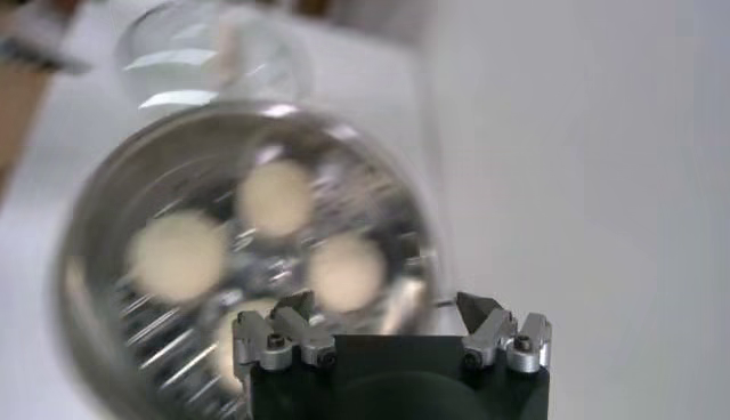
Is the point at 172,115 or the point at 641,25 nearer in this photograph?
the point at 172,115

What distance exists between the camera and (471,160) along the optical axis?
614mm

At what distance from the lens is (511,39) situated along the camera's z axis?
0.549m

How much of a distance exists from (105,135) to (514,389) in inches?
22.74

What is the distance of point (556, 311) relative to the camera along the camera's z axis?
1.358 ft

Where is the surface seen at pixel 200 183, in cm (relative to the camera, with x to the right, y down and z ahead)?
(-16.6, -2.8, 36.5)

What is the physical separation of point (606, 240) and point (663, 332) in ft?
0.307

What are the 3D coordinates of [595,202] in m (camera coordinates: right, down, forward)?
(0.233, -0.009, 0.381)

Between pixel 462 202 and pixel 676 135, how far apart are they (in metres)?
0.333

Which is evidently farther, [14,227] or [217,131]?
[14,227]

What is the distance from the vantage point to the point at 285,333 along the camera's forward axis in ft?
0.527

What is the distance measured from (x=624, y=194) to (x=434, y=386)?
32.0cm

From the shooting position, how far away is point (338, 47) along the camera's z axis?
707 millimetres

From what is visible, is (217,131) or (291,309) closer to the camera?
(291,309)

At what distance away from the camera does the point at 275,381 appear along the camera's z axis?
5.32 inches

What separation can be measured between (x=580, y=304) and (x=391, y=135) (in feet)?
1.338

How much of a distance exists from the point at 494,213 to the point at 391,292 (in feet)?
0.841

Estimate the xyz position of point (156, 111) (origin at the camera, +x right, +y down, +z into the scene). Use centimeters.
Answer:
(-31.0, -14.6, 54.1)

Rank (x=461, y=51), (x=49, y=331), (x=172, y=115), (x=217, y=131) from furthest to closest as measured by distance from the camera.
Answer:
(x=461, y=51), (x=49, y=331), (x=217, y=131), (x=172, y=115)

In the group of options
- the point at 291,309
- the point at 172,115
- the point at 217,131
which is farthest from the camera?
the point at 217,131

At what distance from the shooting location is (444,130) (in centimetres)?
71.1

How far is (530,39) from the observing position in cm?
51.0

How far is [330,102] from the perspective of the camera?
2.132 feet
